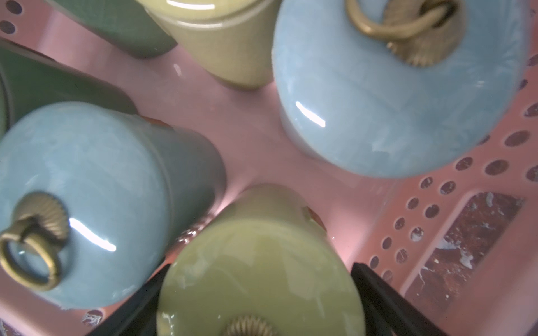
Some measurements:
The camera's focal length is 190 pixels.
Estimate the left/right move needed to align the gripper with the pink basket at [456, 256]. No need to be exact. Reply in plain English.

Should be 0.15 m right.

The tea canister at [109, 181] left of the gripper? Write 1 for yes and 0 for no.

1

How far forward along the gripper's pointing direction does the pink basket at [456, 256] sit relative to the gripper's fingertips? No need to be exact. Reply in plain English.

0.04 m forward.

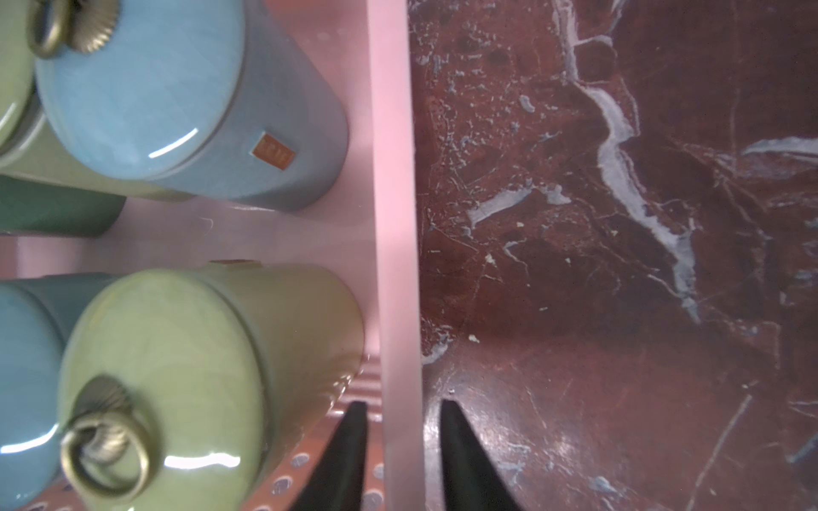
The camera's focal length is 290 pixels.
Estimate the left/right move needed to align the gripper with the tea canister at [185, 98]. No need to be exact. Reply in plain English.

Should be 0.06 m left.

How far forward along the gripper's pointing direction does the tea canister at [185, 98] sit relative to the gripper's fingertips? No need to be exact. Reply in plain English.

0.03 m forward.

